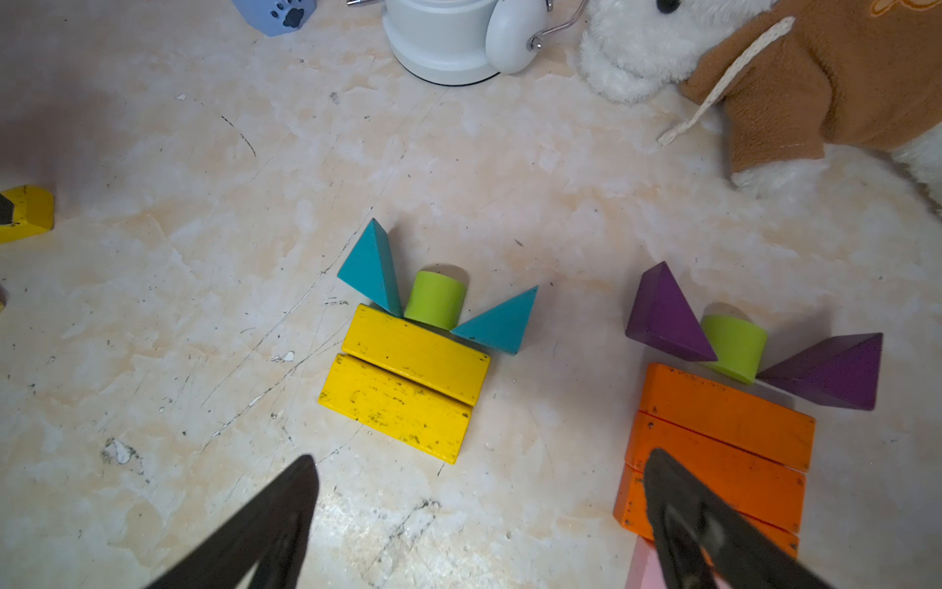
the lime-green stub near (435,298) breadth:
1.3 in
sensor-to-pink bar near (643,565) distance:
7.0 in
